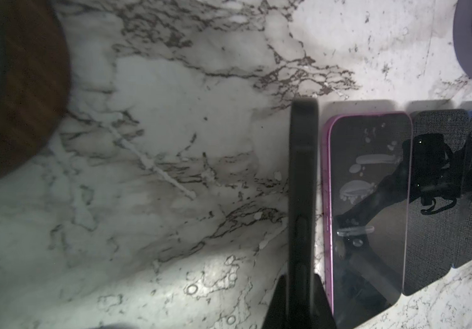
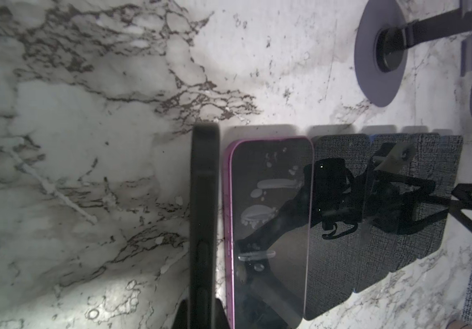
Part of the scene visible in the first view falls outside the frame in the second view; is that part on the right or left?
left
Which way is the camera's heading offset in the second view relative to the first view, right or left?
right
